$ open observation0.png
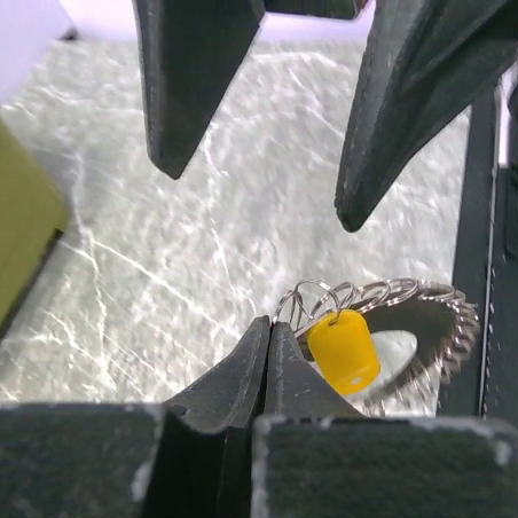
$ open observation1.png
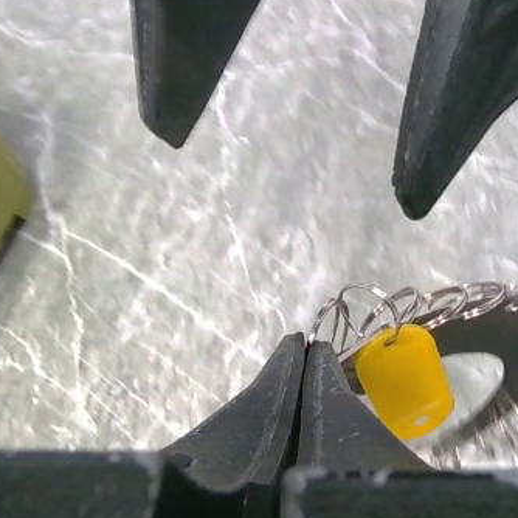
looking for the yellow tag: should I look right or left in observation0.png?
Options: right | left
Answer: right
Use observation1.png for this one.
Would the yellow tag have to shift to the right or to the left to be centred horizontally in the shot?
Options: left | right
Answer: left
